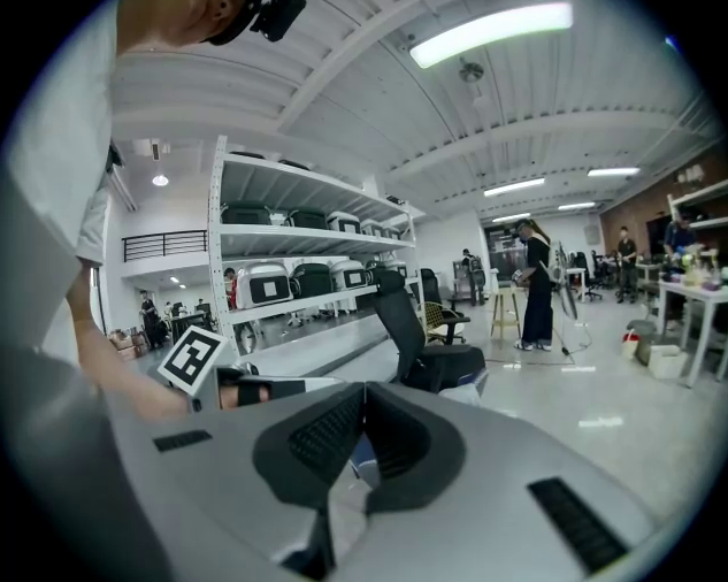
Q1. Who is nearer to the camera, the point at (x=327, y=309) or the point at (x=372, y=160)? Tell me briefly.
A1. Going with the point at (x=372, y=160).

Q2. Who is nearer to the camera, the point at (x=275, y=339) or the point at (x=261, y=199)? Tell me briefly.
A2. Going with the point at (x=261, y=199).

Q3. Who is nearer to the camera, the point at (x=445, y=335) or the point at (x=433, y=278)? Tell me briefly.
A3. Going with the point at (x=445, y=335).

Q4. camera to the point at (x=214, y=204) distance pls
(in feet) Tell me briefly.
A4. 2.1 feet, roughly.

